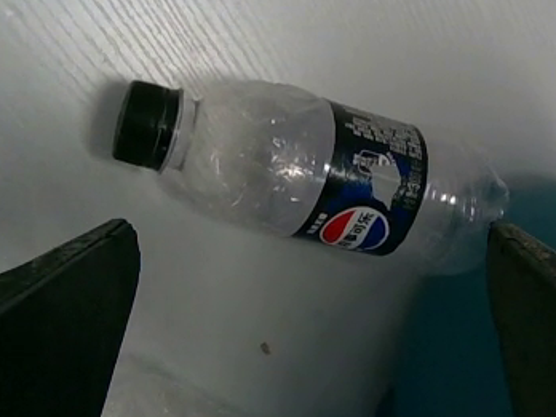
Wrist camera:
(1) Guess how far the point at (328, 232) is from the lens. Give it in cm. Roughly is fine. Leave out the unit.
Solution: 23
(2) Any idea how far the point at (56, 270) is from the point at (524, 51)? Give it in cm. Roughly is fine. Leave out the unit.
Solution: 28
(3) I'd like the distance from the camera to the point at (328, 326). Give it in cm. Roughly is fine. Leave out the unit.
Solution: 30
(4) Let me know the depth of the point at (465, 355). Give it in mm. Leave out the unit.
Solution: 256
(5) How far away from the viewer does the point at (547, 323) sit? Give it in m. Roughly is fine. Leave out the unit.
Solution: 0.10
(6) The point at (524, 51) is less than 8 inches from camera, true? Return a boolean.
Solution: False
